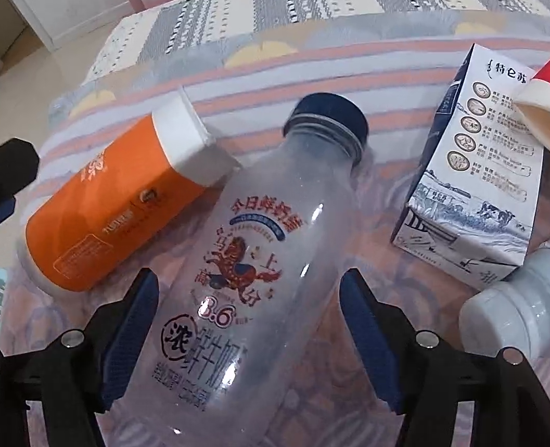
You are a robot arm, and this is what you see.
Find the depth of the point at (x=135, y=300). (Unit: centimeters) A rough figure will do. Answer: 9 cm.
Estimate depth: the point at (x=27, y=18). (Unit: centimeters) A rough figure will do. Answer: 107 cm.
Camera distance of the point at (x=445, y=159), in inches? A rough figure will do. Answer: 5 in.
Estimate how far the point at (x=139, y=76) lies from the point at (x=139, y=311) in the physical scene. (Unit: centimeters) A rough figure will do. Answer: 23 cm.
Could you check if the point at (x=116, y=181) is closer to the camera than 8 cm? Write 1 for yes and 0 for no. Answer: 0
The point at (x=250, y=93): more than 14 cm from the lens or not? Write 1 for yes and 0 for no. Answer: 1
